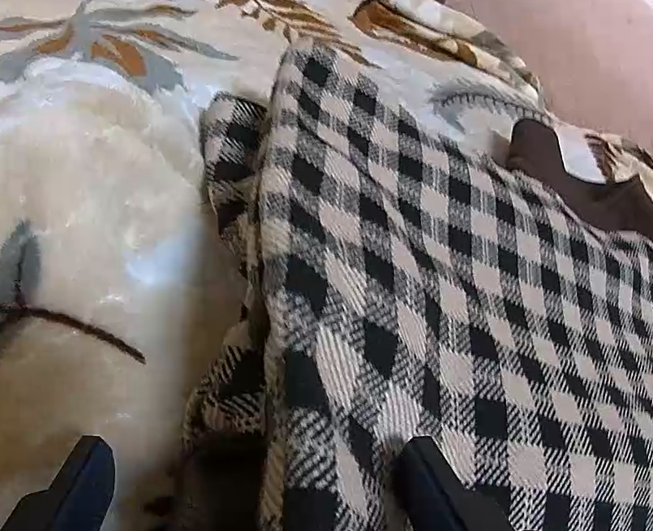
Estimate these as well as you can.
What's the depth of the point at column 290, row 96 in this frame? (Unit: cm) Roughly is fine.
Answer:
19 centimeters
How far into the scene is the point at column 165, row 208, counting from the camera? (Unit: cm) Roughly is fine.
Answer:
17 centimeters
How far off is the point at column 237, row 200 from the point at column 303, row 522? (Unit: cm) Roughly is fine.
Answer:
12 centimeters
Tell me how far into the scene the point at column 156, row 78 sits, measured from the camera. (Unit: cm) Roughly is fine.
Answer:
21 centimeters
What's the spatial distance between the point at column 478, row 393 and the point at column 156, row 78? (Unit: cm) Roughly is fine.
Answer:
19 centimeters
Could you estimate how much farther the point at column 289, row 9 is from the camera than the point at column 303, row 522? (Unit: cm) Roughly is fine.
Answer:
27 centimeters
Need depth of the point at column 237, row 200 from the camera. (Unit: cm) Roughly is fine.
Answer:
17 centimeters
